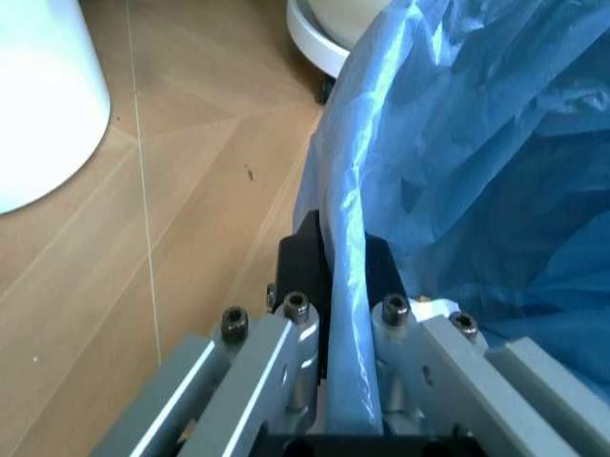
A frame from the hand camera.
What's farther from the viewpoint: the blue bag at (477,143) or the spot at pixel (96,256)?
spot at pixel (96,256)
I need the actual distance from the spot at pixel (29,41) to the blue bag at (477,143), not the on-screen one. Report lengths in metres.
0.549
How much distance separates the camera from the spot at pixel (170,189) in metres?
0.556
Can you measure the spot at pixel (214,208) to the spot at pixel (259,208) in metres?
0.079
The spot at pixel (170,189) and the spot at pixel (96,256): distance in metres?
0.141
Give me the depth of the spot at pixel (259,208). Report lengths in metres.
0.559
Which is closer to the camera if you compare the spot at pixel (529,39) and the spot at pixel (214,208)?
spot at pixel (529,39)
